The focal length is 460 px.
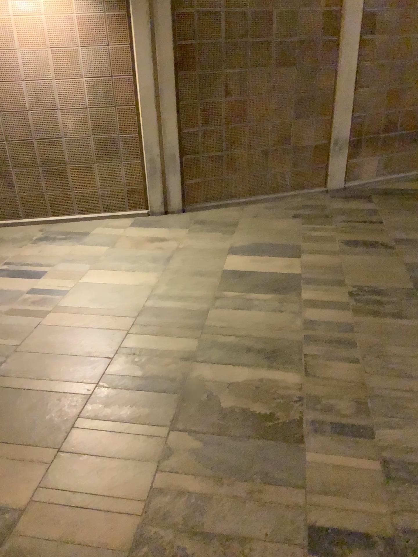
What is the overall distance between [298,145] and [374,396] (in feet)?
10.9

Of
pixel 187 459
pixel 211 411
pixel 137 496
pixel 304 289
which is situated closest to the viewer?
pixel 137 496

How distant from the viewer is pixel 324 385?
2338mm

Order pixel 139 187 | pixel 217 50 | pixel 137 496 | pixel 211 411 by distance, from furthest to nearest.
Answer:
pixel 139 187, pixel 217 50, pixel 211 411, pixel 137 496

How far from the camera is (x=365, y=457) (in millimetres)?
1925

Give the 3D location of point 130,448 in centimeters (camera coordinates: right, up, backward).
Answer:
(-34, -76, -200)

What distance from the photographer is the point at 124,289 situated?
334 centimetres

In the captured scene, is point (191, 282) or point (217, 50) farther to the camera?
point (217, 50)

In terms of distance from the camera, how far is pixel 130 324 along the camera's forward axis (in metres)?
2.92

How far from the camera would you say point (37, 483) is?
186 cm

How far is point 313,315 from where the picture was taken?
9.64 ft

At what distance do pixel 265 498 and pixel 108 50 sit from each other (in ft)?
12.5

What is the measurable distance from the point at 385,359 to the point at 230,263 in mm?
1512

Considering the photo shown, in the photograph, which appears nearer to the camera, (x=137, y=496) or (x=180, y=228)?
(x=137, y=496)

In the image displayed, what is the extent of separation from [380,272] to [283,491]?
2.12 m

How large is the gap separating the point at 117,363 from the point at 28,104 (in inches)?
110

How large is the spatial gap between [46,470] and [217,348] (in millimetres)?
1110

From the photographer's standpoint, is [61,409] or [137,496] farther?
[61,409]

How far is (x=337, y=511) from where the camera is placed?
1.71 m

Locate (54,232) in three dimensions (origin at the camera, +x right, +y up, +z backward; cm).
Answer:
(-146, 38, -438)

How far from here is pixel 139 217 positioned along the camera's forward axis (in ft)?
15.3

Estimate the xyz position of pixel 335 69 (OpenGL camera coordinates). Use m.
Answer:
(1.30, 2.07, -4.71)

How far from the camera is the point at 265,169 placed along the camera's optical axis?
4957 mm
